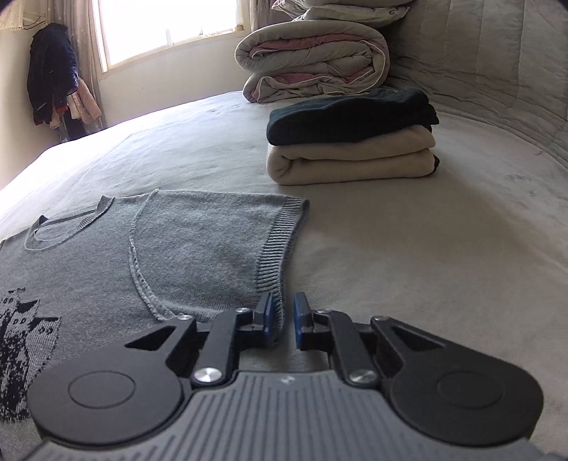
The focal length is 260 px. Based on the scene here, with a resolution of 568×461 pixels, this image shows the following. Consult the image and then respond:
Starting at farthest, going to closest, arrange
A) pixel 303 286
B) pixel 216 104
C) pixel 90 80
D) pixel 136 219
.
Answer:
1. pixel 90 80
2. pixel 216 104
3. pixel 136 219
4. pixel 303 286

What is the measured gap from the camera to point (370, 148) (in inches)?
9.66

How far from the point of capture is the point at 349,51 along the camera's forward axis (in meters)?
0.675

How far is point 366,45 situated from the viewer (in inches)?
25.88

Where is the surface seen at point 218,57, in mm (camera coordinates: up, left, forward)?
(1488, 558, 1863)

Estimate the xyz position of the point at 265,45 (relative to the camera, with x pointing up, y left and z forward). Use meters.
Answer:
(0.567, 0.056, 0.666)

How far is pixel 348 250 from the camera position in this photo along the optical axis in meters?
0.187

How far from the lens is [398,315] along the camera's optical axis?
0.136 meters

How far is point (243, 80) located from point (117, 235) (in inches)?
86.57

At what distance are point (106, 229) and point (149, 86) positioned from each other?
2.294 metres

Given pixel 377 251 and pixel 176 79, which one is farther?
pixel 176 79

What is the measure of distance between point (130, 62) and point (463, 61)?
97.45 inches

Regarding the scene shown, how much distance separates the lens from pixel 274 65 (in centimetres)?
70.2

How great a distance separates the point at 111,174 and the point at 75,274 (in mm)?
314

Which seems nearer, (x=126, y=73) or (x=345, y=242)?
(x=345, y=242)

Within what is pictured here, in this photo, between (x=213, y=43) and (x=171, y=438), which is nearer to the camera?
(x=171, y=438)

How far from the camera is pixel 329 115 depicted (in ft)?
0.765

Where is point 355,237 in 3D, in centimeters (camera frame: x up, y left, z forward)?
(-0.5, -5.4, 19.8)

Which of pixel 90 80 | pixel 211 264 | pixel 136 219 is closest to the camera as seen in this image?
pixel 211 264

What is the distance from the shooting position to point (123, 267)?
195 millimetres

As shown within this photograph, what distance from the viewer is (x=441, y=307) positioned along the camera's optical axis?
0.437 feet

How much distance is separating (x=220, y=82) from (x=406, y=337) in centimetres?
239.3

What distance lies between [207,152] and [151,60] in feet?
7.192
